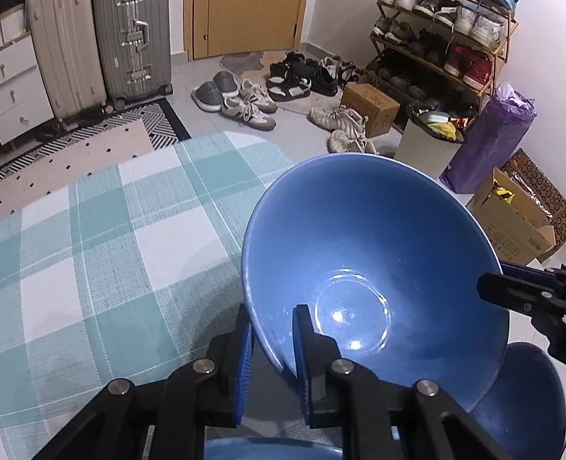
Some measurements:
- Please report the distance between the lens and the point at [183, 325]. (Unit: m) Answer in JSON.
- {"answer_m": 0.204}
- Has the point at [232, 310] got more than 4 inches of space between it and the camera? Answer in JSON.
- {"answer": true}
